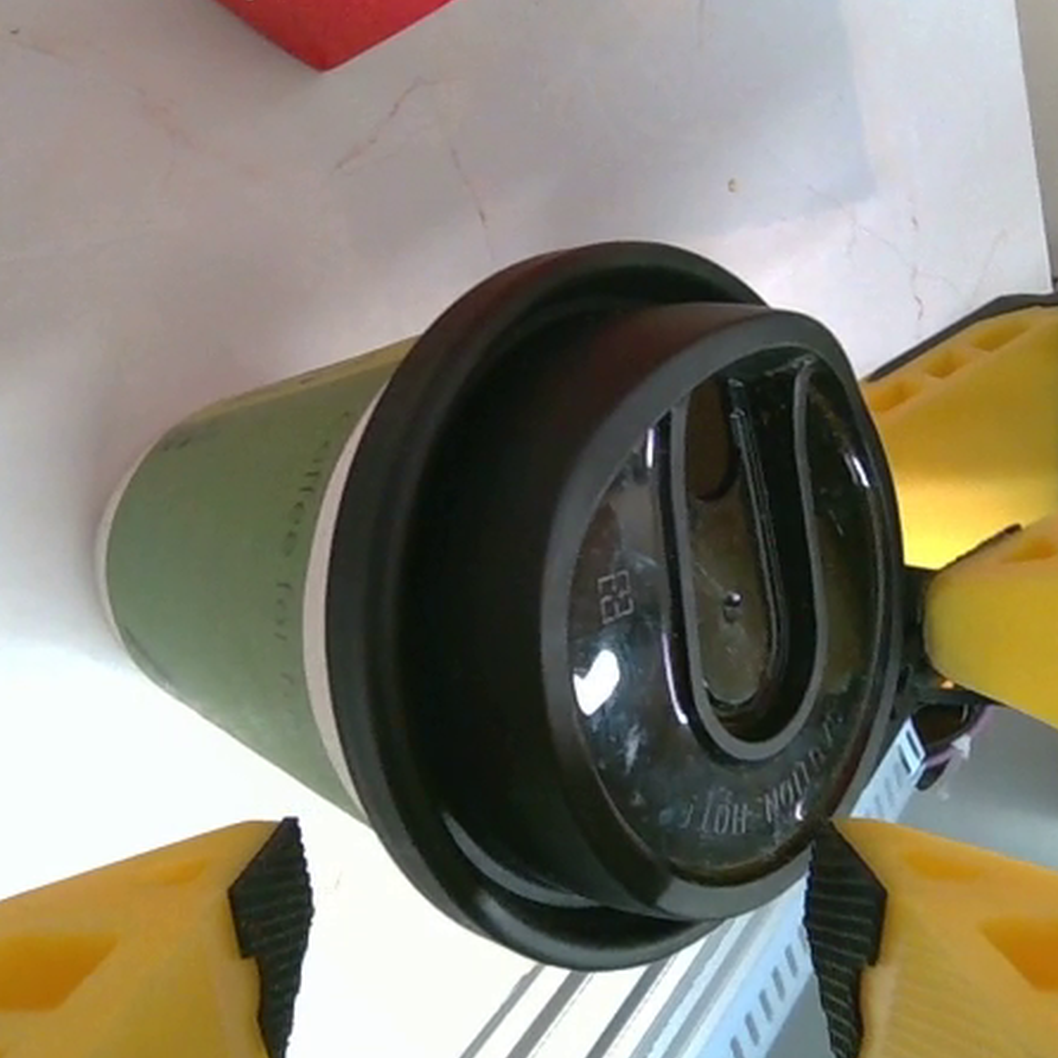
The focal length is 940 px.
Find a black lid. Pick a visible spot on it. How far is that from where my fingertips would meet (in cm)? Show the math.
Where the fingertips would meet: pixel (555, 865), depth ~ 9.4 cm
Black lid: pixel (615, 651), depth ~ 9.9 cm
Ahead = object depth - fingertip depth = 9.9 - 9.4 = 0.5 cm
Right of the fingertips ~ 0.6 cm
Down from the fingertips ~ -2.1 cm
Total distance = sqrt(ahead**2 + right**2 + down**2) = sqrt(0.5**2 + 0.6**2 + (-2.1)**2) = 2.2 cm
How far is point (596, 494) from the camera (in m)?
0.094
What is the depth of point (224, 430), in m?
0.154
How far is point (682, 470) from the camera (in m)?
0.107
